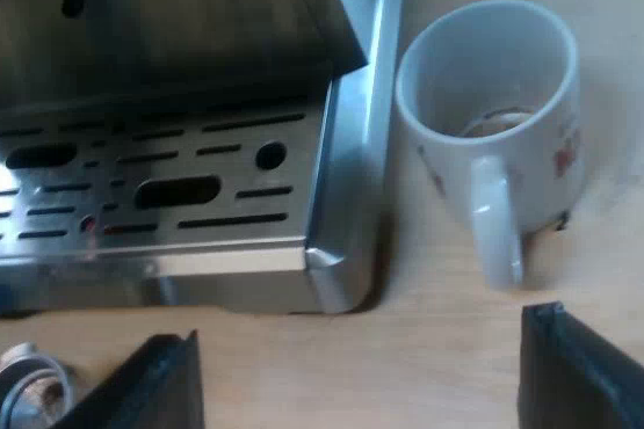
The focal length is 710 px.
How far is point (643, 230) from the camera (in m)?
0.364
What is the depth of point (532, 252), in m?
0.378
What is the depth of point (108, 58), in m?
0.429
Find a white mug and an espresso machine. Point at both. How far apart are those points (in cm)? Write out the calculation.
White mug: pixel (487, 81), depth ≈ 37.5 cm
Espresso machine: pixel (178, 81), depth ≈ 43.9 cm
Difference in the image plane ≈ 17.9 cm
Depth difference = 43.9 − 37.5 = 6.4 cm
Straight-line distance = √(difference in the image plane² + depth difference²) = √(17.9² + 6.4²) = 19.0 cm
